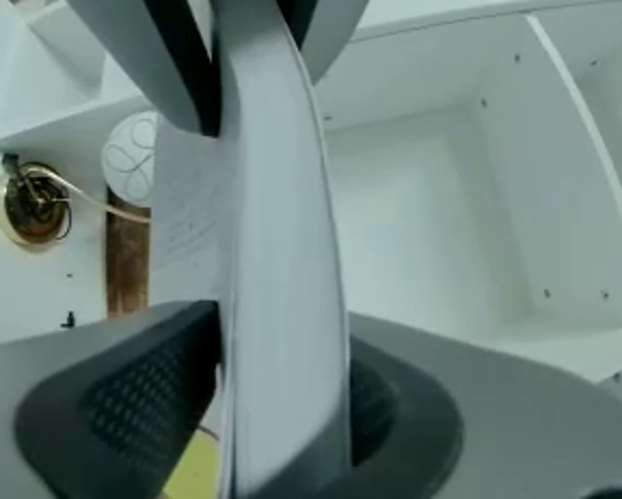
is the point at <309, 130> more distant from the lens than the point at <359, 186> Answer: No.
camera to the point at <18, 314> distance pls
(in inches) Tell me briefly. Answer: 16.8 inches.
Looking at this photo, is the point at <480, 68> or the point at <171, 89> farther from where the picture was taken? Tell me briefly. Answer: The more distant is the point at <480, 68>.
